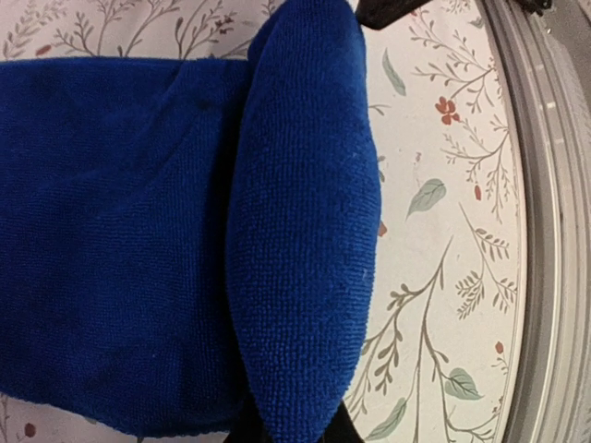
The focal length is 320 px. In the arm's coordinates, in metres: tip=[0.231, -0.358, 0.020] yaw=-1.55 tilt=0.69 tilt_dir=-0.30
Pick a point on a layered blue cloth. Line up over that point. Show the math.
Layered blue cloth: at (189, 203)
Spot straight below the gripper: (281, 362)
Error right in the image ≈ -0.035 m
Error up in the image ≈ 0.057 m
Image right, in the arm's axes = (cos(yaw), sin(yaw)) = (cos(-1.55), sin(-1.55)) = (0.021, -1.000)
Image up, in the arm's axes = (-sin(yaw), cos(yaw)) = (1.000, 0.021)
Move = error right × image right + error up × image up = -0.035 × (0.021, -1.000) + 0.057 × (1.000, 0.021) = (0.056, 0.036) m
Goal = tip + move = (0.231, -0.358) + (0.056, 0.036) = (0.287, -0.322) m
Length of the move = √(0.056² + 0.036²) = 0.067 m
Lined up before the move (within 0.02 m)? 0.067 ≥ 0.02, so no
